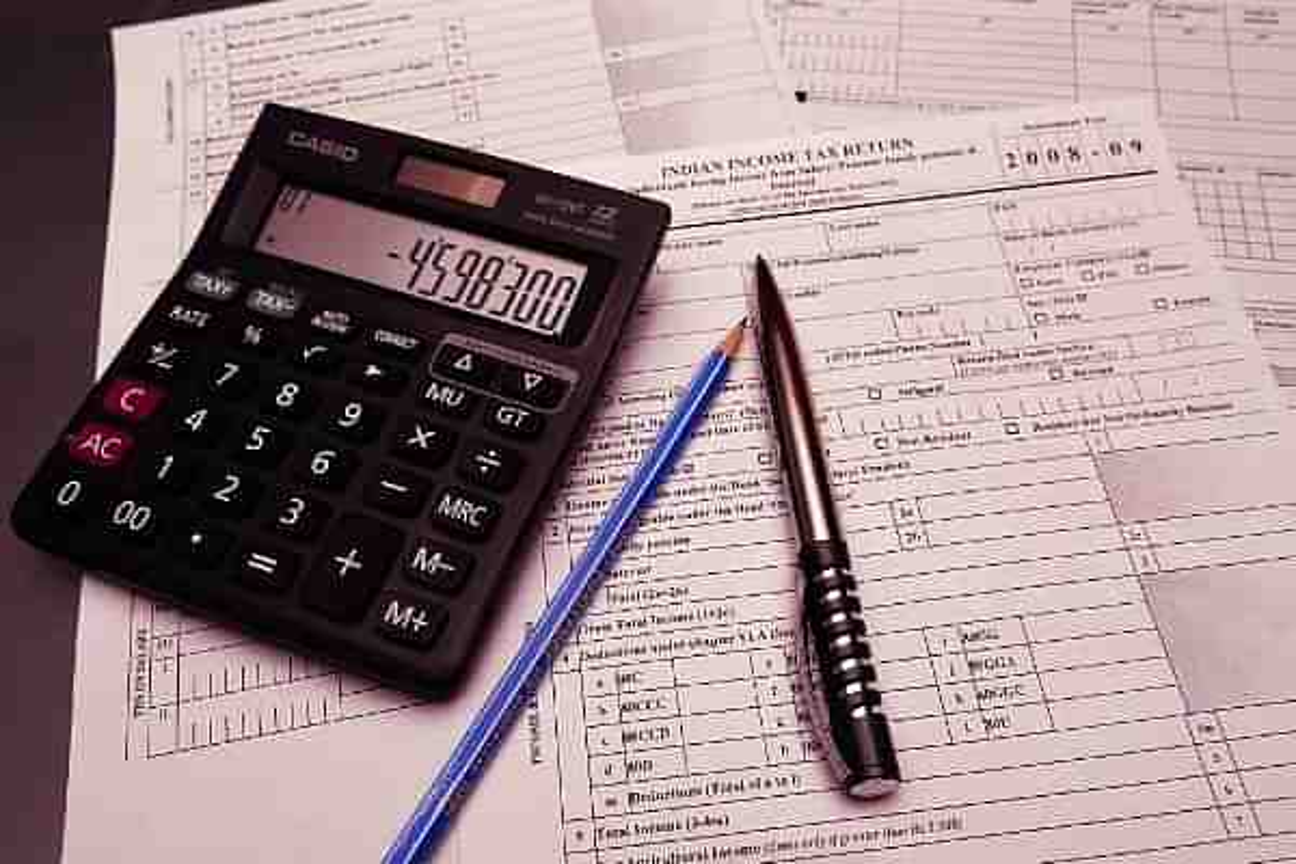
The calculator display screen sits 21.0 inches from the camera.
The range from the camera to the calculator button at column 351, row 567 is 19.0 inches.
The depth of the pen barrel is 18.4 inches.
